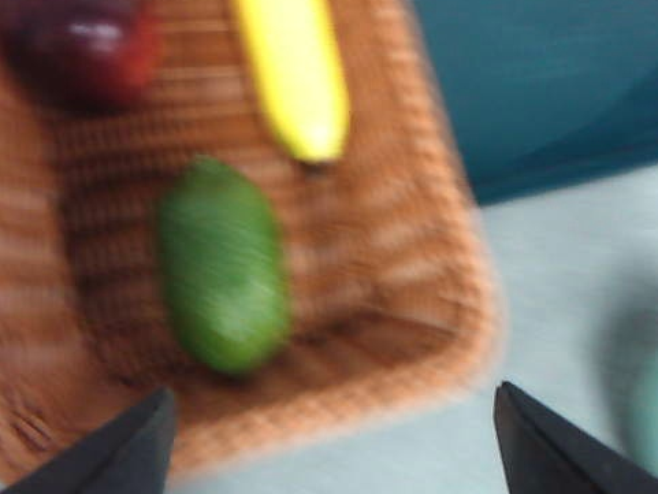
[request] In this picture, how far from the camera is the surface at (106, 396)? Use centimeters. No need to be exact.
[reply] 26 cm.
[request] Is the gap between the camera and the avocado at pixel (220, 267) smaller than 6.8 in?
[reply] No.
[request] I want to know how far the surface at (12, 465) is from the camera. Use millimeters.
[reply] 199 mm.
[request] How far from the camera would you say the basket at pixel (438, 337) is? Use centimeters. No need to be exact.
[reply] 26 cm.
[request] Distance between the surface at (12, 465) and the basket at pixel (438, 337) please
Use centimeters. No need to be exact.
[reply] 16 cm.
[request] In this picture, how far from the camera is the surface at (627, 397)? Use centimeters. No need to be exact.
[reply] 32 cm.
